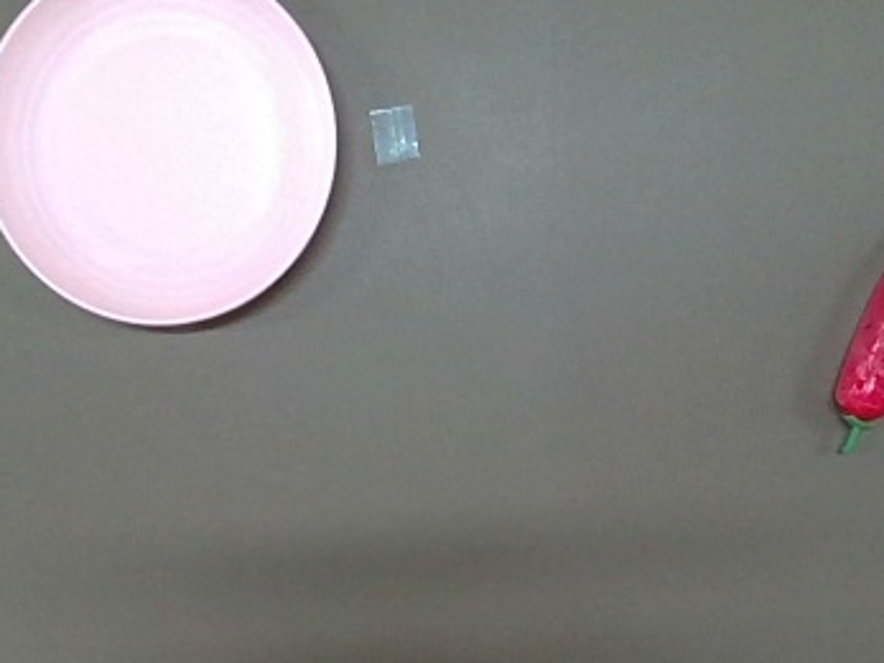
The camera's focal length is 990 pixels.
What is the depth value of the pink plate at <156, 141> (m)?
Relative to the camera, the pink plate at <156, 141> sits at a depth of 0.553 meters.
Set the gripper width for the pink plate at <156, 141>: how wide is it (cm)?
The estimated width of the pink plate at <156, 141> is 19.9 centimeters.
